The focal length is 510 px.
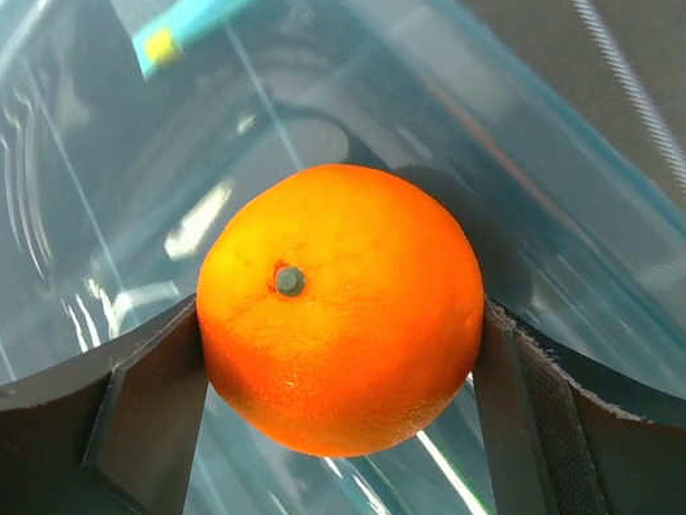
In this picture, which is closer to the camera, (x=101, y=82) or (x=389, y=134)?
(x=389, y=134)

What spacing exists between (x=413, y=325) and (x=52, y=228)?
0.219 meters

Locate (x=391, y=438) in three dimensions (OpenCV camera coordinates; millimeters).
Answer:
(11, 42, 118)

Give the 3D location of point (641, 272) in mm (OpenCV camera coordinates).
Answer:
(88, 4, 147)

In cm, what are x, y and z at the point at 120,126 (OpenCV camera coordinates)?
(-10.1, -5.9, 23.0)

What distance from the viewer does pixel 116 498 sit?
8.6 cm

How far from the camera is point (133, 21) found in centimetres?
21.7

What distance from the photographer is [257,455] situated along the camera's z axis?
21.3 cm

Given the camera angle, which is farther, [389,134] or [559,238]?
[389,134]

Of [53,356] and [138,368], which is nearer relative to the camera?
[138,368]

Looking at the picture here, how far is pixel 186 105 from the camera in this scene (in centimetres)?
21.3

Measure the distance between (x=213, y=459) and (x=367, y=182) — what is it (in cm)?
15.9

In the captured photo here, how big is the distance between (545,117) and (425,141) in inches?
1.51

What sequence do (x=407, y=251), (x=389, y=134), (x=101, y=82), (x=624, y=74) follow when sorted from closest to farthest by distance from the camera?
(x=407, y=251)
(x=624, y=74)
(x=389, y=134)
(x=101, y=82)

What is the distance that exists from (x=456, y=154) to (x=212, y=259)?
0.291ft

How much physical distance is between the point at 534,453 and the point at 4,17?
0.308 meters

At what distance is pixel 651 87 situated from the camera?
14.2cm

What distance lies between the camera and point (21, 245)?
0.878ft

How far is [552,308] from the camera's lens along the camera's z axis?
0.159m

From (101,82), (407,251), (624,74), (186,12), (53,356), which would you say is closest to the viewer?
(407,251)

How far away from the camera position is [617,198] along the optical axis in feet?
0.486

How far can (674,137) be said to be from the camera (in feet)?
0.461

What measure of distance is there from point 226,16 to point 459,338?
0.158m
